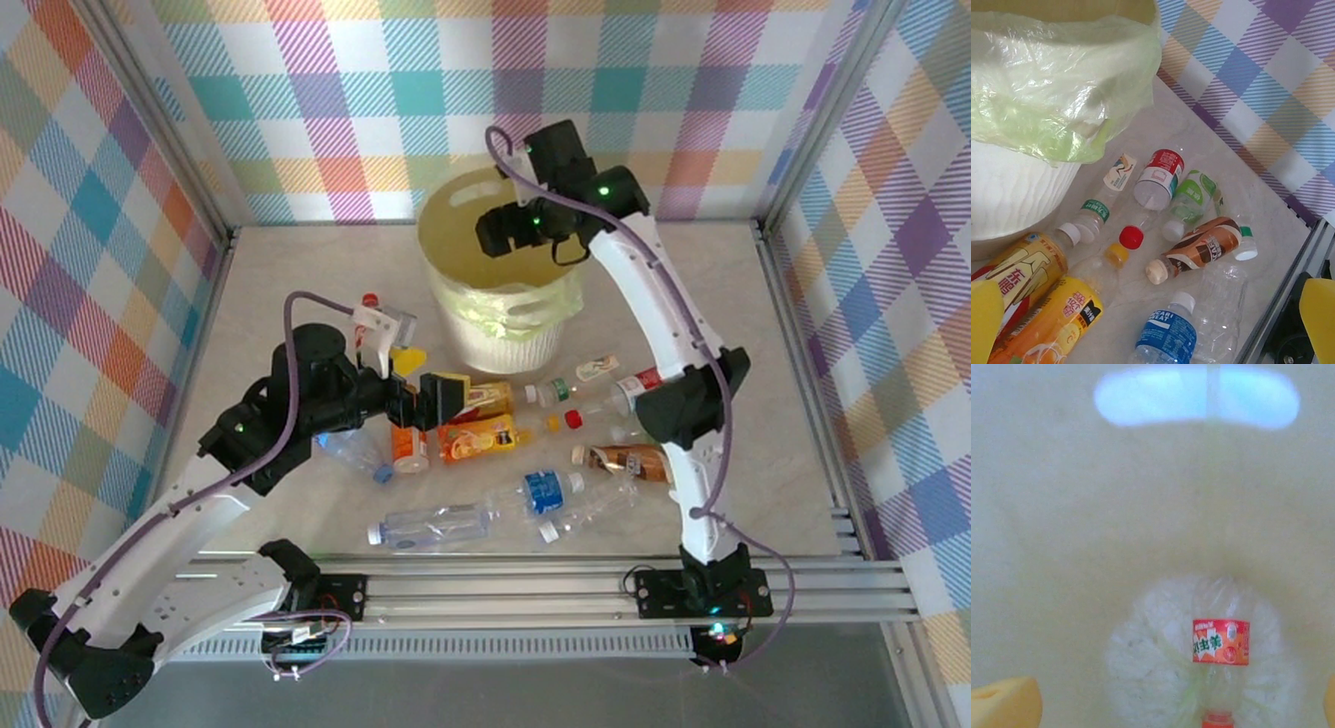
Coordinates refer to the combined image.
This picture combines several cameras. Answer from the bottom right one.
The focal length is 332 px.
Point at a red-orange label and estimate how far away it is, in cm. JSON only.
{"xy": [1220, 655], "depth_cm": 31.2}
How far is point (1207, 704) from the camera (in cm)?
33.6
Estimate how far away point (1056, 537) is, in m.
0.20
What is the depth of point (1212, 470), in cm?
18.3
